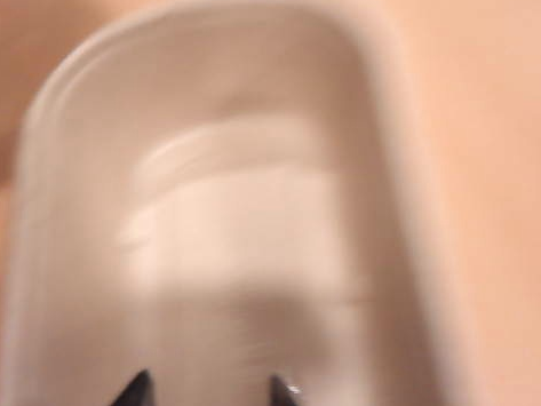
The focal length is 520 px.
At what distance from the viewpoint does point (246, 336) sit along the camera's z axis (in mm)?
178

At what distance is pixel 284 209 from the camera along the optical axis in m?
0.20

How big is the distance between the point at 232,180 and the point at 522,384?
0.12 m

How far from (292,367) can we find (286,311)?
0.059 feet

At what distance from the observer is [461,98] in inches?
8.36

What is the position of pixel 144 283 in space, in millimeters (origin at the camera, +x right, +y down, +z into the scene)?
(-46, 29, 188)

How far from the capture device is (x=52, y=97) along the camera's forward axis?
0.17 metres

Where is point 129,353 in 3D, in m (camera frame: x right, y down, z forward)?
(-0.048, 0.051, 0.178)

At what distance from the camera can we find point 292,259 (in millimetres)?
188

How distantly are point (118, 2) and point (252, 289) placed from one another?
0.17m

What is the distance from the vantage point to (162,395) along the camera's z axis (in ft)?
0.57

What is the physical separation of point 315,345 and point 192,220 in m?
0.06

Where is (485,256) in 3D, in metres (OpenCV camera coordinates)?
(0.075, 0.019, 0.186)

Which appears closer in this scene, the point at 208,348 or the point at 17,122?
the point at 208,348

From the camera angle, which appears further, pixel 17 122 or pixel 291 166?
pixel 17 122

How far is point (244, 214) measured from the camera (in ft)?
0.64

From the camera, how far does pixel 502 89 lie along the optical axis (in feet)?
0.70

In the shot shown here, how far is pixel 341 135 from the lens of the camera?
0.20 meters

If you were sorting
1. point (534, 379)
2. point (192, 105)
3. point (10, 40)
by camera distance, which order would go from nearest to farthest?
point (534, 379)
point (192, 105)
point (10, 40)

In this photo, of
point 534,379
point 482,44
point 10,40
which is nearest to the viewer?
point 534,379

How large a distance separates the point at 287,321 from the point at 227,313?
0.02 m

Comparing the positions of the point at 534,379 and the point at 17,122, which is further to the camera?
the point at 17,122

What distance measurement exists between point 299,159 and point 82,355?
0.10 m
